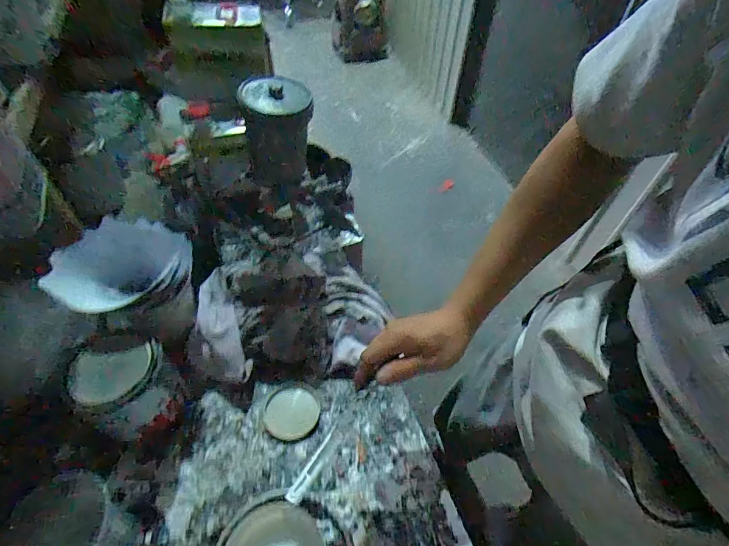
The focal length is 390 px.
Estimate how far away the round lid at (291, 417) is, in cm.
56.8
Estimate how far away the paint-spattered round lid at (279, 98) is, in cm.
52.1
